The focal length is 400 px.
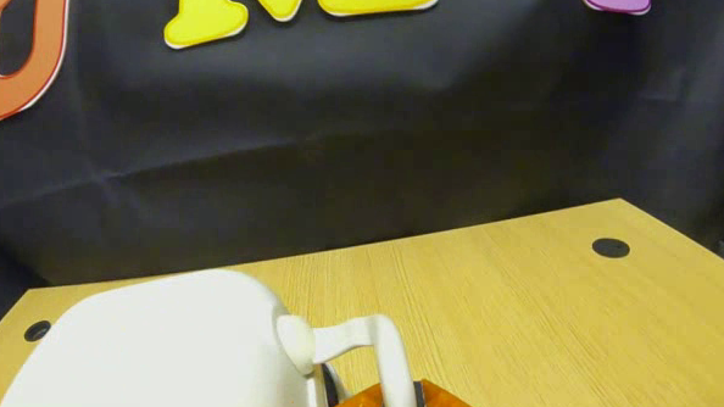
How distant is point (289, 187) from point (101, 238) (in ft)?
1.01

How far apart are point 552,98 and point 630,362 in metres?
0.40

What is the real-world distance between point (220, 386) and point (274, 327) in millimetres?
42

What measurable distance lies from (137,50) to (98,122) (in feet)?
0.39

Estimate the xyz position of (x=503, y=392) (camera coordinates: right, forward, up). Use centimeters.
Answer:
(11.2, 26.5, -17.6)

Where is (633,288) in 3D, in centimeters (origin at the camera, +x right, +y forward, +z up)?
(30.4, 34.9, -10.7)

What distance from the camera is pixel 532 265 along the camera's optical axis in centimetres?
43.3

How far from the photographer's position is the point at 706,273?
33.1cm

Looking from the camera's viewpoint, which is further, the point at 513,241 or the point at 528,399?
the point at 513,241

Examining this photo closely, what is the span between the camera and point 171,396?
126 millimetres

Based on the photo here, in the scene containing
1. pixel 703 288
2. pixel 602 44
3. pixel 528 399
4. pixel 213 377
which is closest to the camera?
pixel 213 377

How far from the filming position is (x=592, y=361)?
0.27 metres

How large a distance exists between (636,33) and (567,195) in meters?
0.33

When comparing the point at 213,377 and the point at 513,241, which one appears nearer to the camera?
the point at 213,377

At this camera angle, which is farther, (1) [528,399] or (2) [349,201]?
(2) [349,201]

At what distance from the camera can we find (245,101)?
439mm

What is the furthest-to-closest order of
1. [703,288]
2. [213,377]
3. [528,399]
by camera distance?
[703,288] > [528,399] > [213,377]

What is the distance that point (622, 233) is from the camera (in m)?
0.46

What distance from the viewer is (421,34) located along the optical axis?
1.406ft

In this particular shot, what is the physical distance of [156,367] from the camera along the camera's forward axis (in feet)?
0.45

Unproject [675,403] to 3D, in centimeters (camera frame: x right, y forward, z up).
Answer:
(25.2, 19.6, -18.7)

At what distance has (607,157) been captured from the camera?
52.1 centimetres

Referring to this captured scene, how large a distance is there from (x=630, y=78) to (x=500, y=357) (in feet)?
1.66
